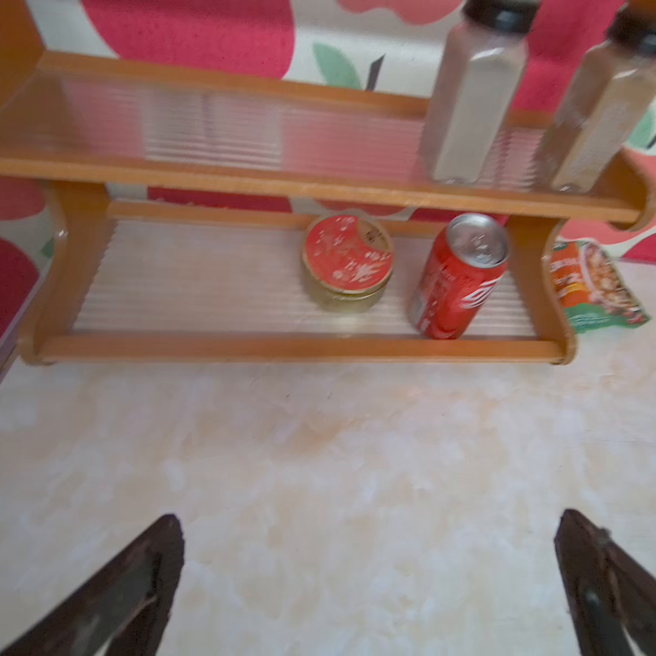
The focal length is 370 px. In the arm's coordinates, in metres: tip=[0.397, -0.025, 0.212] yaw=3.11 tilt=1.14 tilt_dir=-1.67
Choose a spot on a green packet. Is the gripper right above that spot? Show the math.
Green packet: at (597, 302)
Going straight down, the gripper lands at: (321, 591)
Error right in the image ≈ 0.294 m
Error up in the image ≈ 0.254 m
Image right, in the arm's axes = (cos(yaw), sin(yaw)) = (cos(3.11), sin(3.11)) = (-1.000, 0.032)
Image up, in the arm's axes = (-sin(yaw), cos(yaw)) = (-0.032, -1.000)
Move = error right × image right + error up × image up = 0.294 × (-1.000, 0.032) + 0.254 × (-0.032, -1.000) = (-0.302, -0.245) m
New position = tip + move = (0.397, -0.025) + (-0.302, -0.245) = (0.095, -0.270) m
Distance to move = √((-0.302)² + (-0.245)²) = 0.389 m
Lined up (within 0.02 m)? 0.389 ≥ 0.02, so no
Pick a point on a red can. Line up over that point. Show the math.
Red can: at (466, 267)
Going straight down, the gripper lands at: (321, 591)
Error right in the image ≈ 0.095 m
Error up in the image ≈ 0.191 m
Image right, in the arm's axes = (cos(yaw), sin(yaw)) = (cos(3.11), sin(3.11)) = (-1.000, 0.032)
Image up, in the arm's axes = (-sin(yaw), cos(yaw)) = (-0.032, -1.000)
Move = error right × image right + error up × image up = 0.095 × (-1.000, 0.032) + 0.191 × (-0.032, -1.000) = (-0.101, -0.188) m
New position = tip + move = (0.397, -0.025) + (-0.101, -0.188) = (0.296, -0.213) m
Distance to move = √((-0.101)² + (-0.188)²) = 0.213 m
Lined up to begin with (within 0.02 m)? 0.213 ≥ 0.02, so no
